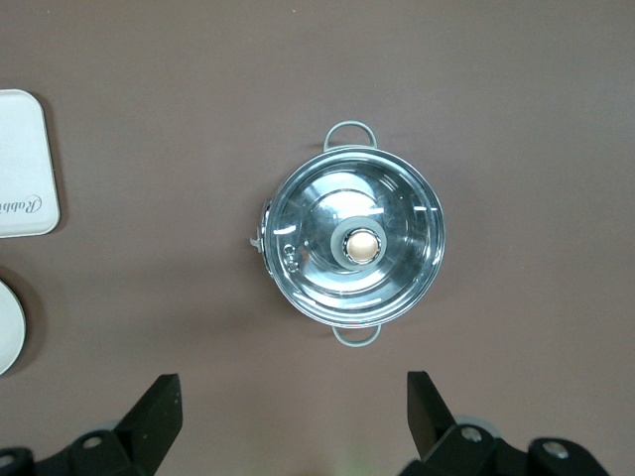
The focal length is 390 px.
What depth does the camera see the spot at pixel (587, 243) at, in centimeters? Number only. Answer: 65.8
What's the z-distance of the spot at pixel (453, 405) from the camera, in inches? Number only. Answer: 26.7
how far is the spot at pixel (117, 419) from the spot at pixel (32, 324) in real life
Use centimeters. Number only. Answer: 21.1
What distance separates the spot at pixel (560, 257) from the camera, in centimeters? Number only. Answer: 65.9
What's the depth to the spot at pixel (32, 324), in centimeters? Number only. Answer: 62.3
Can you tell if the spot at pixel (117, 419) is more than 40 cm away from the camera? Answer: Yes.
